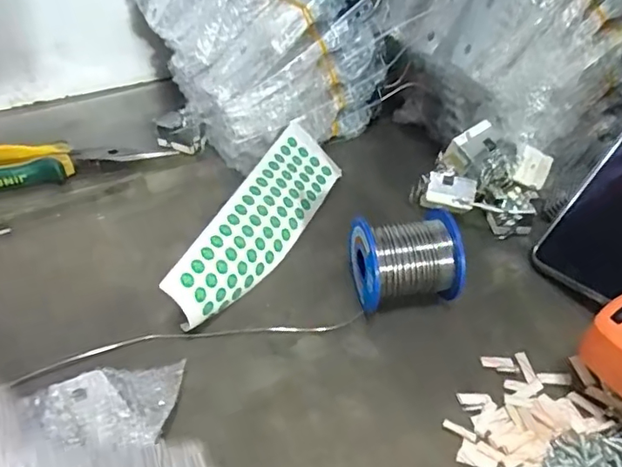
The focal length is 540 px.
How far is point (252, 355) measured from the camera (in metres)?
0.344

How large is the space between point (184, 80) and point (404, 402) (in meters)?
0.367

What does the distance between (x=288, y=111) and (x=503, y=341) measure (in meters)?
0.255

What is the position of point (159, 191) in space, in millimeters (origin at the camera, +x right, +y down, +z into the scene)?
(-132, -37, 469)

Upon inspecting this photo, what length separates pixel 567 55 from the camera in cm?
40.9

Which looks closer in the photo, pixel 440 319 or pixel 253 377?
pixel 253 377

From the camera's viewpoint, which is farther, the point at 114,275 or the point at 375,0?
the point at 375,0

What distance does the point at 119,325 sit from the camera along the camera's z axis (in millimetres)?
360

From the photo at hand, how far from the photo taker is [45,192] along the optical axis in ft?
1.548

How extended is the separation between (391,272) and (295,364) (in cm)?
8.5

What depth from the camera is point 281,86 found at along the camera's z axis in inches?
18.31

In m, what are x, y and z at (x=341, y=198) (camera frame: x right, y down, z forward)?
(0.026, -0.031, 0.466)

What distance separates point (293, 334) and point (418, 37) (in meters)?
0.280

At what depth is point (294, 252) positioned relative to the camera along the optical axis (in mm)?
411

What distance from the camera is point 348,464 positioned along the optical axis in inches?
11.65

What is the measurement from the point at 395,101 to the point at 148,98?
26.6 cm

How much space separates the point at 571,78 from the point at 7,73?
55.0 cm

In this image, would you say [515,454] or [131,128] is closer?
[515,454]

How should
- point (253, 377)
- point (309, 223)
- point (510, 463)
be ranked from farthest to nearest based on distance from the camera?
point (309, 223)
point (253, 377)
point (510, 463)

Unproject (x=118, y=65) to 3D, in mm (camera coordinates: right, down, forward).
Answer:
(-216, -188, 605)

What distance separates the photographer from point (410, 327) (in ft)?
1.194

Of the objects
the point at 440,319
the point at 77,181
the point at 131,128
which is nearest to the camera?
the point at 440,319

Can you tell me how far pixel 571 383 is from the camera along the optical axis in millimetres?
331
